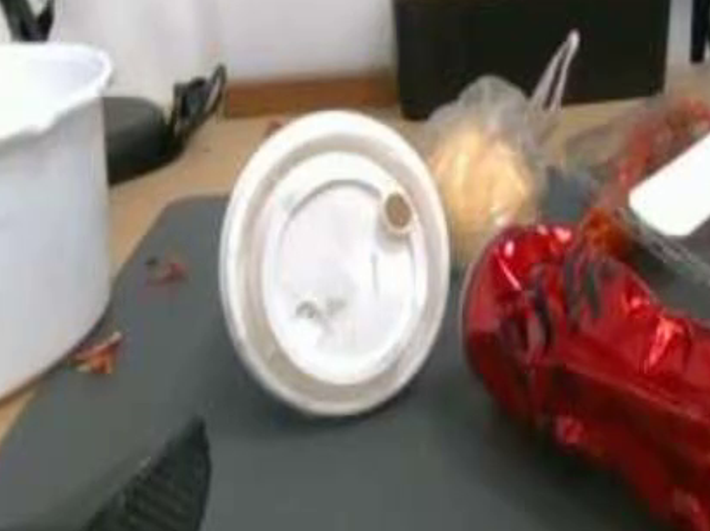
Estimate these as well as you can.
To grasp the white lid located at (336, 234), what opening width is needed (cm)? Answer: 8.7 centimeters
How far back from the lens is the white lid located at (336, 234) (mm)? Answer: 322 millimeters
